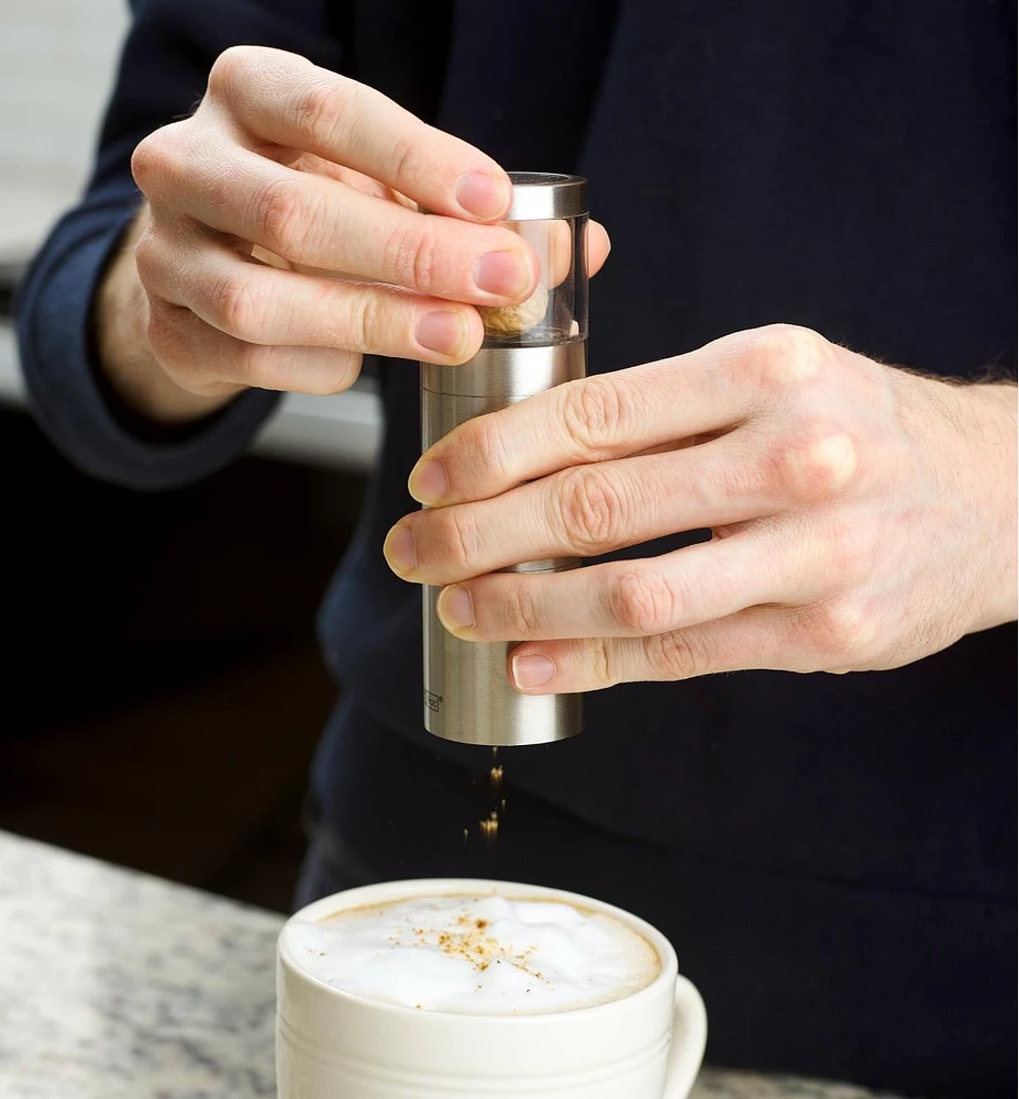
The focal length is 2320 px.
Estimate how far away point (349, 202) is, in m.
0.502
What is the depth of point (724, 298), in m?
0.666
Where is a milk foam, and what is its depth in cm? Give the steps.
Pixel: (475, 954)
Endpoints: (287, 947), (656, 961)
Span in pixels = √((656 − 287)² + (961 − 947)²) = 369 px
Actual span ≈ 8.2 cm
Distance from the camera = focal length × actual span / span in pixels = 2320 × 8.2 / 369 = 51.6 cm
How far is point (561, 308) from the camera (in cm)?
50.7
